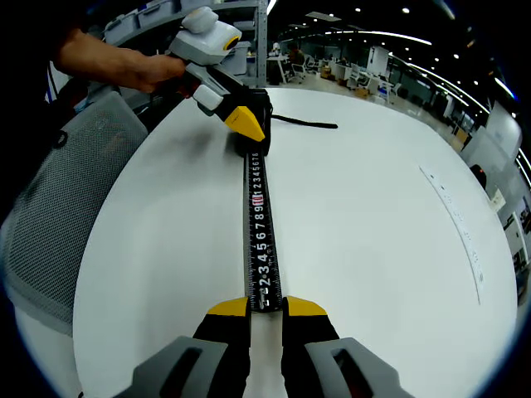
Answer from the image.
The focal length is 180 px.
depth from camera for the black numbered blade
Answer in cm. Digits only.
11.2
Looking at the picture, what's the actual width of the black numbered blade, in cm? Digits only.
2.5
